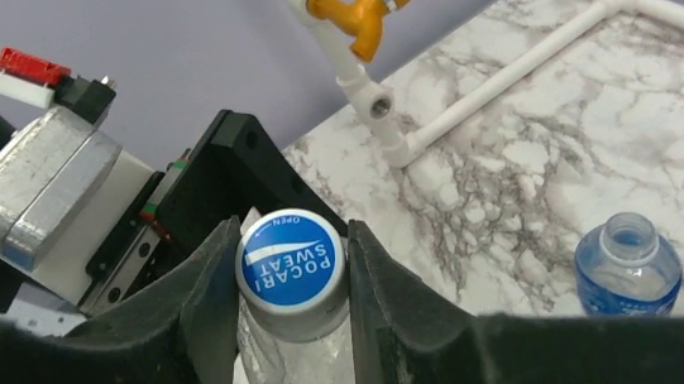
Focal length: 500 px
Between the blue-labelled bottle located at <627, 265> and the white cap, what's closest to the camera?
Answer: the white cap
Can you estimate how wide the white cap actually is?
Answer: 1.0 in
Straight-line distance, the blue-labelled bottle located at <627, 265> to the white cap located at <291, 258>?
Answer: 10.5 in
